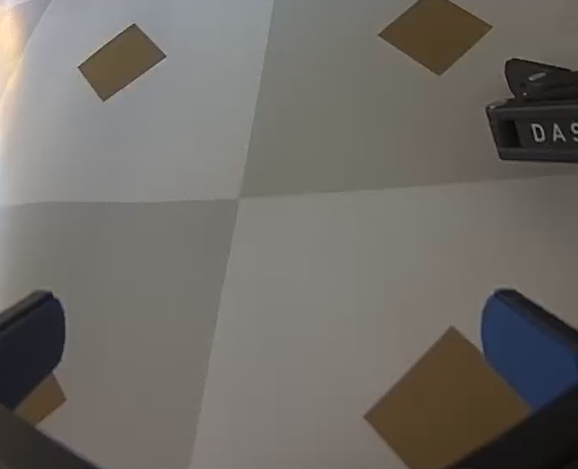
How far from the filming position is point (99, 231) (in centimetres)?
28.1

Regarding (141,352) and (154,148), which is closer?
(141,352)

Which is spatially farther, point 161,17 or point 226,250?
point 161,17

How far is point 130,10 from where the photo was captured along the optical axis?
0.369m

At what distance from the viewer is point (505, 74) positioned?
27.9 centimetres

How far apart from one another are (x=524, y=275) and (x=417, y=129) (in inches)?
3.31

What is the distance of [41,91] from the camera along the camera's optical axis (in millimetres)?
348

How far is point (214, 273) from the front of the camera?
25.5 cm

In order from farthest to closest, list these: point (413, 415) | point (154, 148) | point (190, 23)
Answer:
point (190, 23), point (154, 148), point (413, 415)

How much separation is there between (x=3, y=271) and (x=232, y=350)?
125 mm

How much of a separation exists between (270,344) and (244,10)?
0.654 ft

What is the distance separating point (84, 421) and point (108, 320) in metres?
0.044

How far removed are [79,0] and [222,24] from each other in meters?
0.127

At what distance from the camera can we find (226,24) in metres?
0.341

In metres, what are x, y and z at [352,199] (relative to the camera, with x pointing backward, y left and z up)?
(-0.260, -0.026, 0.014)

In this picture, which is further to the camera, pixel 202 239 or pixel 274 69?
pixel 274 69

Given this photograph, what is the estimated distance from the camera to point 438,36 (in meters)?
0.301

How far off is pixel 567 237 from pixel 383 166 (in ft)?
0.269

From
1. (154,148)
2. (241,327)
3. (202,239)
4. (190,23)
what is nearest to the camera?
(241,327)

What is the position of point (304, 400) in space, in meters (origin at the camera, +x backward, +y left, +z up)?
(-0.216, -0.005, -0.057)

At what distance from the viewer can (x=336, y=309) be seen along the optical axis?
234mm

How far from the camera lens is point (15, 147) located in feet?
1.083

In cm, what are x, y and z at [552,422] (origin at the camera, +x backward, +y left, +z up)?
(-7.5, -3.3, -2.5)
